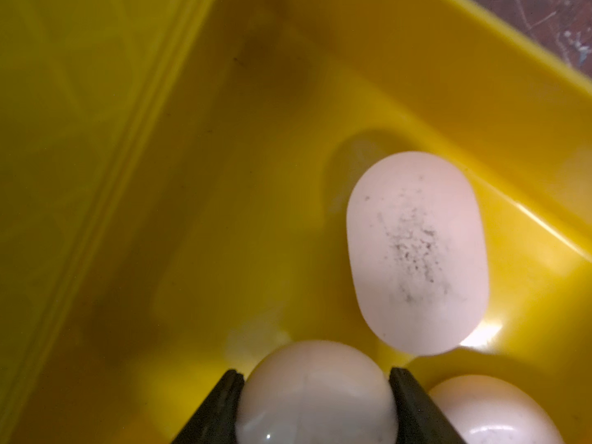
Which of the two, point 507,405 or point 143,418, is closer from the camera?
point 507,405

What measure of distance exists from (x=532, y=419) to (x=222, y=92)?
0.530ft

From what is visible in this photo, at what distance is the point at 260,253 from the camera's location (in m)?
0.12

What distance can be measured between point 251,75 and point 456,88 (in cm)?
8.3

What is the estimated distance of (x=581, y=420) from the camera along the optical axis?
93mm

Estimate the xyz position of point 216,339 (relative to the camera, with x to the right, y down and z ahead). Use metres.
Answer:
(-0.037, 0.051, 0.132)

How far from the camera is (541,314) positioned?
95mm

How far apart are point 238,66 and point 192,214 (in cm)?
6.5

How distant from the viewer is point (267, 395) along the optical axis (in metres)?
0.08

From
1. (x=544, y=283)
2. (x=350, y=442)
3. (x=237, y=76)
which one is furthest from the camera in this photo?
(x=237, y=76)

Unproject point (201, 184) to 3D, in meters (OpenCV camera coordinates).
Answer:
(-0.043, -0.016, 0.130)

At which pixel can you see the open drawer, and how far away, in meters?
(476, 105), 0.070 meters

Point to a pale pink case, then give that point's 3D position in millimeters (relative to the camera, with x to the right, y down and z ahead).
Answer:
[317,410], at (6, 47, 73)

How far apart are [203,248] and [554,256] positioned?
14.1cm

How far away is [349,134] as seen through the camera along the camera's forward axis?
0.11m

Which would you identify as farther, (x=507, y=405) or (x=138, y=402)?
(x=138, y=402)

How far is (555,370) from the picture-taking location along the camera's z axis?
0.10 m

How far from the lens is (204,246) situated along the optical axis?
0.13 meters

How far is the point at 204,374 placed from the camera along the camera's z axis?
134 millimetres
